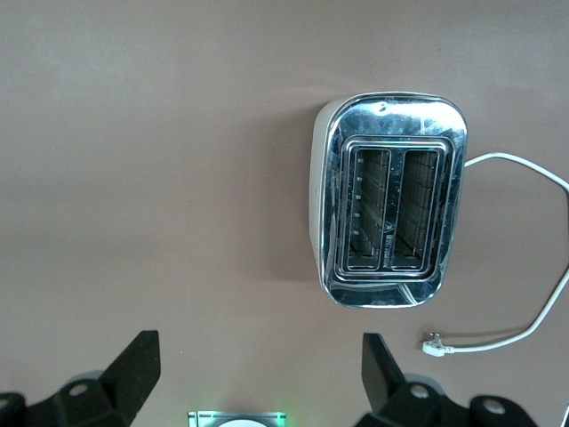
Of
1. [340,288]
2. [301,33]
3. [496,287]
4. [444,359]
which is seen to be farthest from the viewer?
[444,359]

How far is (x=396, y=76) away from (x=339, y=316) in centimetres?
41.0

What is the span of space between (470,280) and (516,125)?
26.8cm

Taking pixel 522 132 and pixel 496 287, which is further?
pixel 496 287

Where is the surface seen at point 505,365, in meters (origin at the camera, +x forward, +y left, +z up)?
(0.659, -0.423, -0.291)

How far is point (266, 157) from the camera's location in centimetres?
53.7

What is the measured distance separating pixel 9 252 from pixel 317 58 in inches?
23.31

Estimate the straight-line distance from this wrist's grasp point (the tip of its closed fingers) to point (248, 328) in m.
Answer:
0.49

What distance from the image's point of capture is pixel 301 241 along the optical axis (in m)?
0.58

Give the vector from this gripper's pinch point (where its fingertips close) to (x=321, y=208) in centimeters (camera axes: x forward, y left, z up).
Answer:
(22.1, -4.9, 6.7)

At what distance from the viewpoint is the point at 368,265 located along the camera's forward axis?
404 mm

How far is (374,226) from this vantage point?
40.7cm

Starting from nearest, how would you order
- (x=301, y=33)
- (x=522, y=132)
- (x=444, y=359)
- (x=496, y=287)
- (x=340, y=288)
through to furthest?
1. (x=340, y=288)
2. (x=301, y=33)
3. (x=522, y=132)
4. (x=496, y=287)
5. (x=444, y=359)

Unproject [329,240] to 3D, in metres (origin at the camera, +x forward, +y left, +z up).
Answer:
(0.393, -0.048, -0.029)

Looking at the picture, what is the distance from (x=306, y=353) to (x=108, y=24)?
623mm

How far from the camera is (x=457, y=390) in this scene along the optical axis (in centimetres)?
67.6

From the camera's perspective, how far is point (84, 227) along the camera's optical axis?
0.56 meters

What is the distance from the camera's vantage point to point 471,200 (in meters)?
0.56

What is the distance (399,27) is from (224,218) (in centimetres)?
38.8

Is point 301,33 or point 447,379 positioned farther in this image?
point 447,379

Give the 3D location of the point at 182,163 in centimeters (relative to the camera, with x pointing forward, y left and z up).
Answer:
(53.7, 16.3, 8.1)

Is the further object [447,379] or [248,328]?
[447,379]

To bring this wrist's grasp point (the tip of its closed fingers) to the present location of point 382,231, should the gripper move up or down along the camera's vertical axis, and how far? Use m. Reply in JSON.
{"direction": "up", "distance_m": 0.041}

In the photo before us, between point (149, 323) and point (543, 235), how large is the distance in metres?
0.71

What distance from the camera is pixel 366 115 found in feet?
1.14

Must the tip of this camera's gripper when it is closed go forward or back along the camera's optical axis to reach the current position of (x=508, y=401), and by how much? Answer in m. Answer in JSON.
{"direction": "back", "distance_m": 0.066}

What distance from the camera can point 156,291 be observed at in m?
0.60
